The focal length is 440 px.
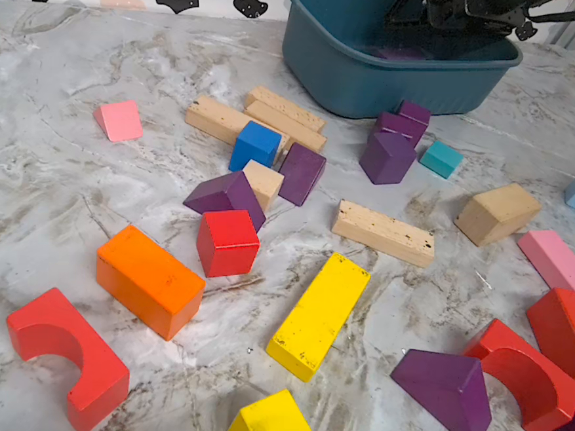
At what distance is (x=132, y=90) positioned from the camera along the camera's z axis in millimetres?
378

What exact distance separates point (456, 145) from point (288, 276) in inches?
11.01

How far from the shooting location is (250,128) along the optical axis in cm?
35.1

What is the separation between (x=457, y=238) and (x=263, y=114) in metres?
0.185

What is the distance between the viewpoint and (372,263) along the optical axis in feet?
1.090

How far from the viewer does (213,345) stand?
0.790ft

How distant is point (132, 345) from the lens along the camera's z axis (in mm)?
223

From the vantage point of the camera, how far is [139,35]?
0.443 meters

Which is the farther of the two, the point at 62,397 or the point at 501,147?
the point at 501,147

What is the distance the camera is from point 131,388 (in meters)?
0.207

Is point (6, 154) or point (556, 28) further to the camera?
point (556, 28)

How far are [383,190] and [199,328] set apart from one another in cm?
21.6

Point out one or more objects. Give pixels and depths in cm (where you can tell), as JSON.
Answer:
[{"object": "red arch", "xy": [71, 356]}, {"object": "bin", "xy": [387, 72], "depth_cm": 43.9}]

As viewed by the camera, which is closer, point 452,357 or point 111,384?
point 111,384

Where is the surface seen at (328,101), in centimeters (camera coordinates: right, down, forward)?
(3.5, -10.3, 45.7)

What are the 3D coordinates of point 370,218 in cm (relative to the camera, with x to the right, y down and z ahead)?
(5.8, 0.4, 34.4)

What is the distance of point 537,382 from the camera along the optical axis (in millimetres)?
279

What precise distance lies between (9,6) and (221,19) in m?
0.225
